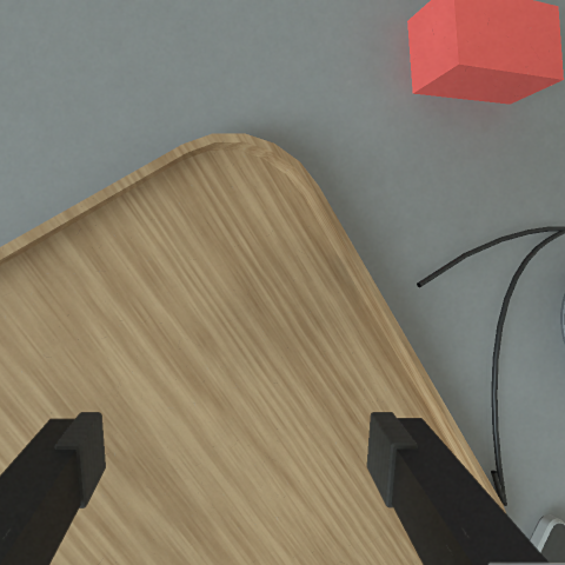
Query: whats the distance gripper tips -> the block at pixel <485, 50>
a: 14.2 cm b: 23.4 cm
Result: b: 23.4 cm
Query: Depth reading at the tray at pixel <178, 365>?
a: 9.7 cm b: 17.6 cm
Result: b: 17.6 cm
Query: Which one's nearer to the gripper jaws — the surface at <274, 180> or the surface at <234, 500>?
a: the surface at <274, 180> b: the surface at <234, 500>
Result: b: the surface at <234, 500>
Query: Before grasping the tray at pixel <178, 365>, does the gripper need to go left?
a: Yes b: No
Result: a: Yes
